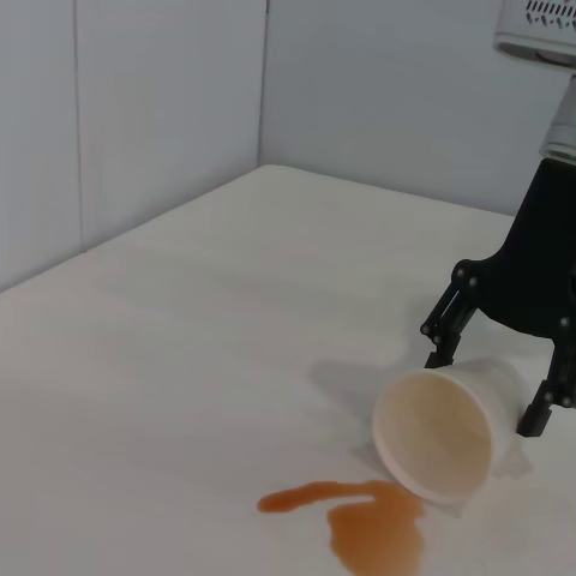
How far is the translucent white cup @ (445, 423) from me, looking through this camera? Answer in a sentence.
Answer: Along the camera's viewing axis, the translucent white cup @ (445, 423) is 41.1 cm out.
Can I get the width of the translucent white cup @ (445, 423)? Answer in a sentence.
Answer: The width across the translucent white cup @ (445, 423) works out to 8.0 cm.
